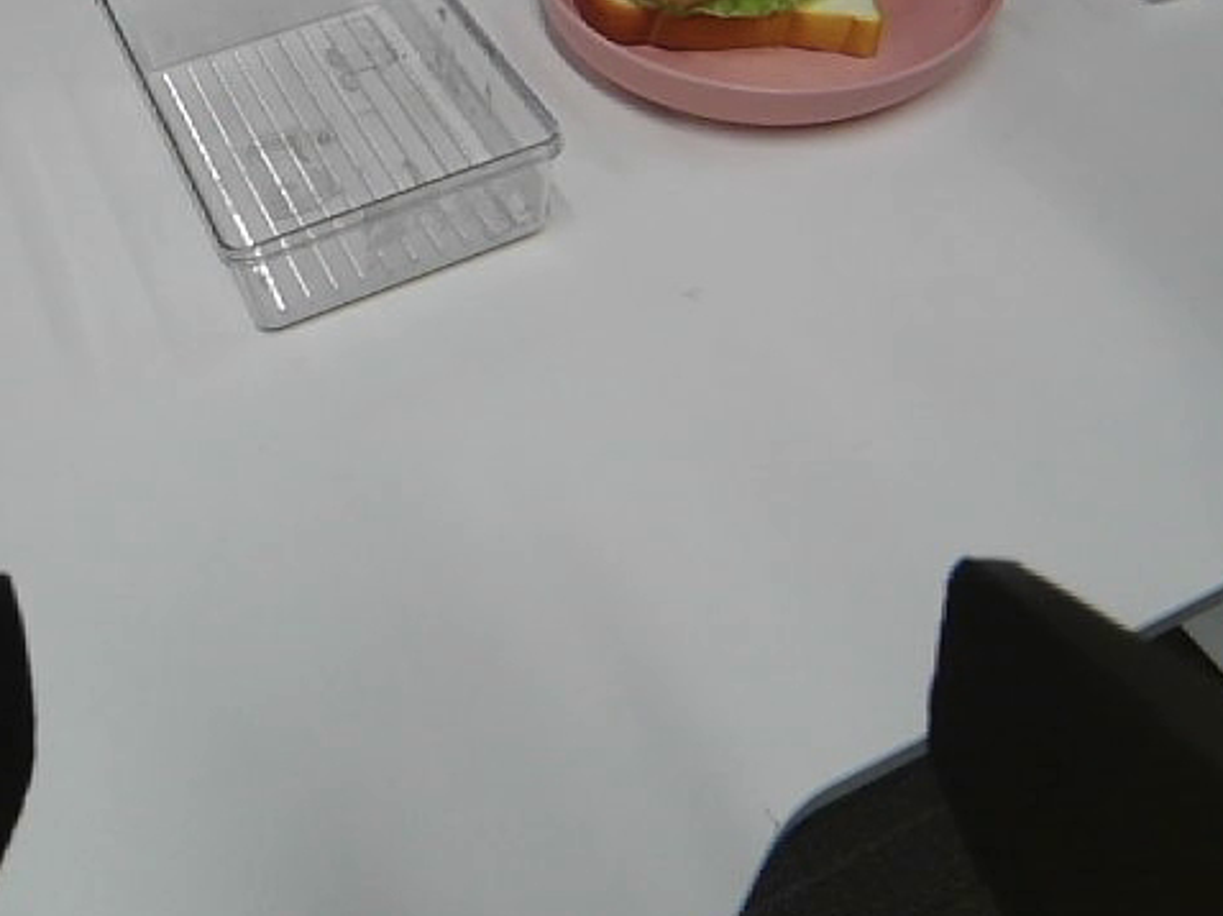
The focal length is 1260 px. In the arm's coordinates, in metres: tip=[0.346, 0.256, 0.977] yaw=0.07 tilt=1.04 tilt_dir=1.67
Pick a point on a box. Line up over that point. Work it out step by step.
Box: at (362, 147)
Going straight down, the gripper lands: below the picture
Error right in the picture ~ -0.055 m
Error up in the picture ~ 0.344 m
Picture right, in the arm's axes = (cos(yaw), sin(yaw)) = (cos(0.07), sin(0.07)) = (0.998, 0.070)
Picture up, in the arm's axes = (-sin(yaw), cos(yaw)) = (-0.070, 0.998)
Move = error right * picture right + error up * picture up = -0.055 * (0.998, 0.070) + 0.344 * (-0.070, 0.998) = (-0.079, 0.339) m
Target = tip + move = (0.346, 0.256) + (-0.079, 0.339) = (0.267, 0.595) m
Distance to move = sqrt((-0.079)**2 + 0.339**2) = 0.348 m
Lined up before moving (within 0.02 m)? 0.348 >= 0.02, so no
